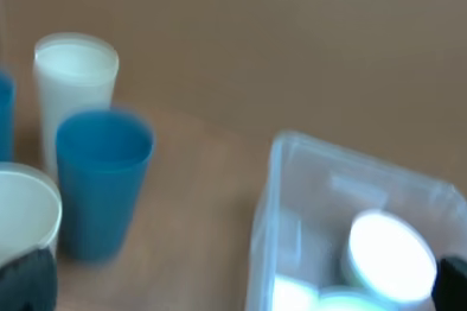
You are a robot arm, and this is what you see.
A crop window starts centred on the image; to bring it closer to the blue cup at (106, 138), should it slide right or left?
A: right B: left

B

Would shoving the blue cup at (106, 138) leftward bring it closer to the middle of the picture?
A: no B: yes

A

